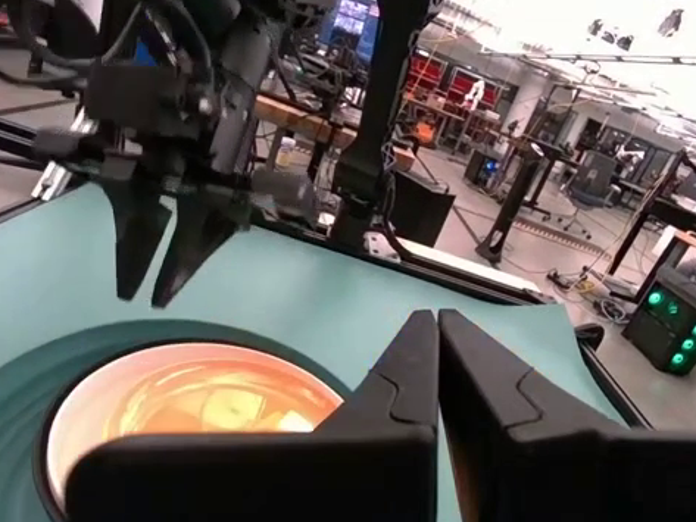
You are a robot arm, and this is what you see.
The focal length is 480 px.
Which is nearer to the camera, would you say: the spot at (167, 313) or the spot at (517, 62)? The spot at (167, 313) is nearer.
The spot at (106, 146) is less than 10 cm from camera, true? No.
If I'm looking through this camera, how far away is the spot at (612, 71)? The depth is 445 cm.
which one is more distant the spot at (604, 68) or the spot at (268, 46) The spot at (604, 68), it's more distant.
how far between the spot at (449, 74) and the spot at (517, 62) ~69 cm
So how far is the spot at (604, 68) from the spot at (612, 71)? Just about 9 cm.
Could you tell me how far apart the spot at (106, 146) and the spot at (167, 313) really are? Roughly 20 cm.
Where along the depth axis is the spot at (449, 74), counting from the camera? Depth: 487 cm.
